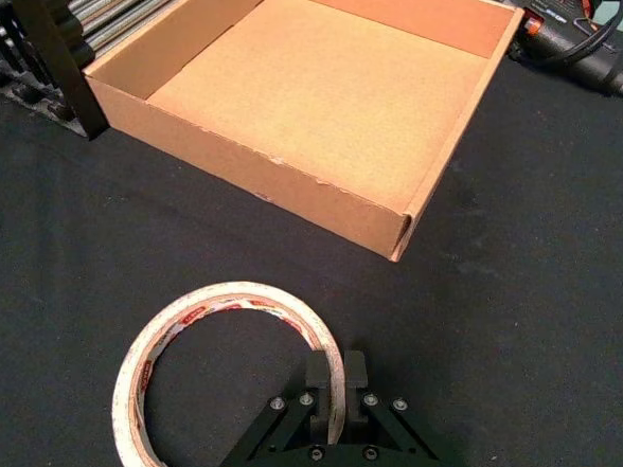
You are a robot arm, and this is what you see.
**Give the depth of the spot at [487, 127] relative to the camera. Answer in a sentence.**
The camera is 264 millimetres from the spot at [487, 127].

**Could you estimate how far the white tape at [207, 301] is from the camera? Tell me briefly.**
About 192 millimetres.

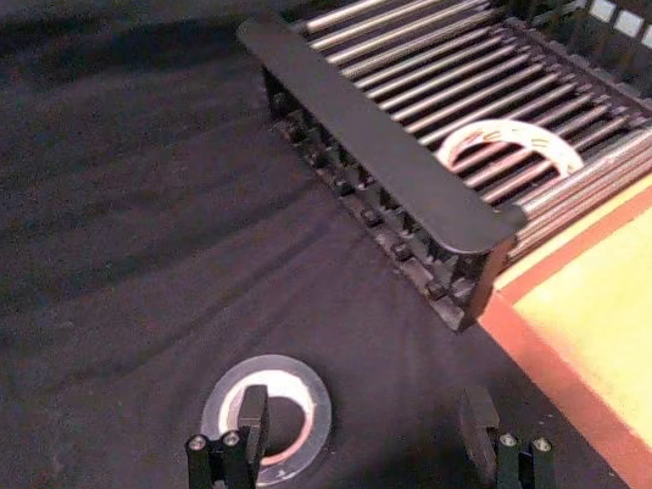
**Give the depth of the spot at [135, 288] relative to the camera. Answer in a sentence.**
The camera is 298 millimetres from the spot at [135, 288].

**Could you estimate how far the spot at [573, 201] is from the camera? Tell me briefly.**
About 228 millimetres.

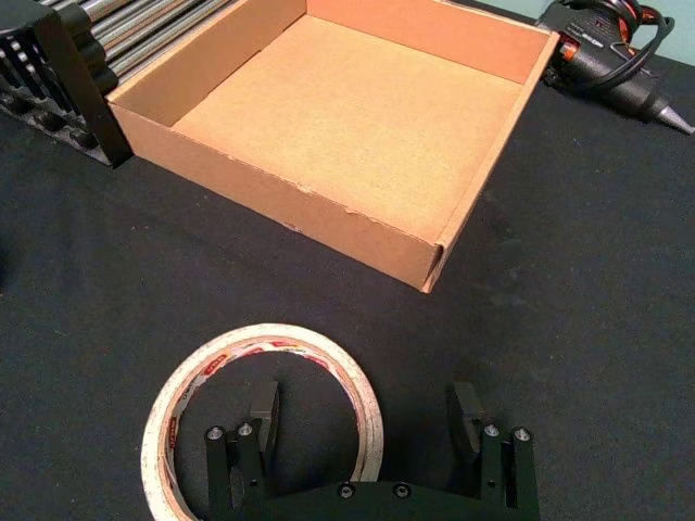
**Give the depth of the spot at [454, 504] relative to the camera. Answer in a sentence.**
The camera is 112 millimetres from the spot at [454, 504].

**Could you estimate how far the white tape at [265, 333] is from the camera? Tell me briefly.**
About 192 millimetres.

